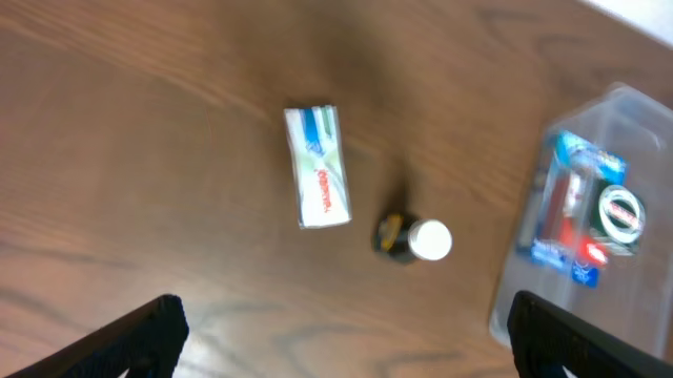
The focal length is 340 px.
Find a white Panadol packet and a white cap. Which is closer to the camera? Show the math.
White Panadol packet: at (313, 138), depth: about 35.3 cm
White cap: at (431, 239), depth: about 28.8 cm
Depths: 28.8 < 35.3
Closer to the camera: white cap
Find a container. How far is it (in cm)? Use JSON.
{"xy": [615, 290], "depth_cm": 46.2}
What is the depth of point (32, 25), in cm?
33.6
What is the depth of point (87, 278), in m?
0.322
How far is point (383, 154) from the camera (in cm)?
40.6
